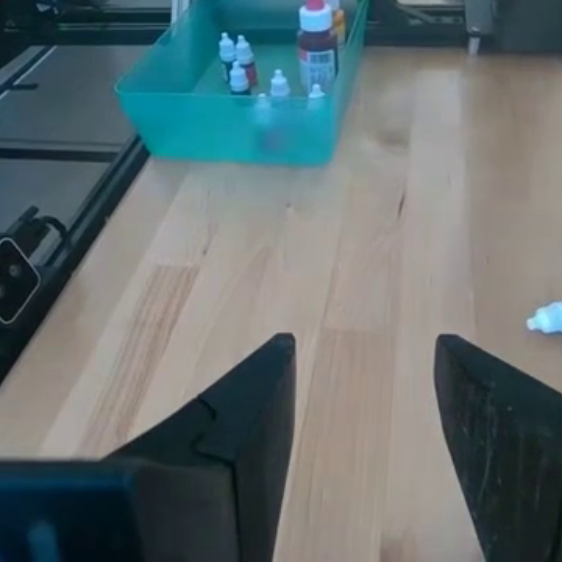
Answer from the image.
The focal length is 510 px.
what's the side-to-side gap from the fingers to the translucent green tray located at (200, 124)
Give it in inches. 4.3 in left.
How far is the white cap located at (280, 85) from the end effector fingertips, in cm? 39.9 cm.
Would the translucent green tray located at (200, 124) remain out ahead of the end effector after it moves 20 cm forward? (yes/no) Yes.
